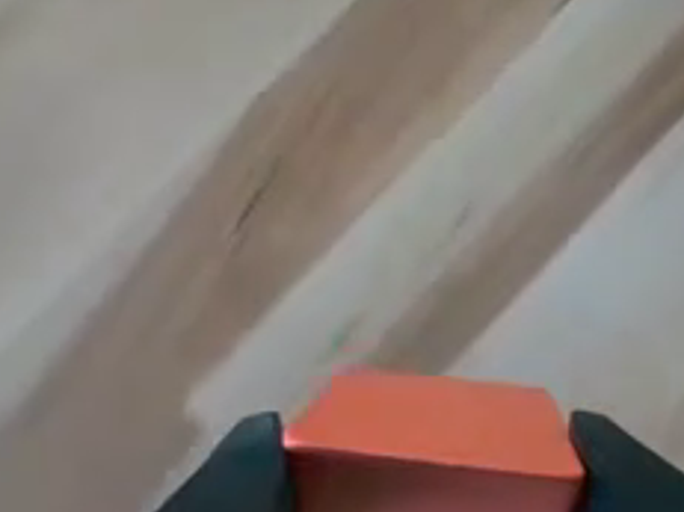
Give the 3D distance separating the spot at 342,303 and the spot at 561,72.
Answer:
3.4 in
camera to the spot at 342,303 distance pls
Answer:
9.7 in
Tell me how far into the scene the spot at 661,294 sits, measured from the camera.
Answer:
9.7 in
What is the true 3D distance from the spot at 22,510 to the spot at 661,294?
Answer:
6.7 in
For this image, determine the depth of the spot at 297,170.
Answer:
10.0 in
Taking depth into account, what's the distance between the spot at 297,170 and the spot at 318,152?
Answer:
0.3 in
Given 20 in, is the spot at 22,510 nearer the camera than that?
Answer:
yes
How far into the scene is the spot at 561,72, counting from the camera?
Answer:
10.2 in
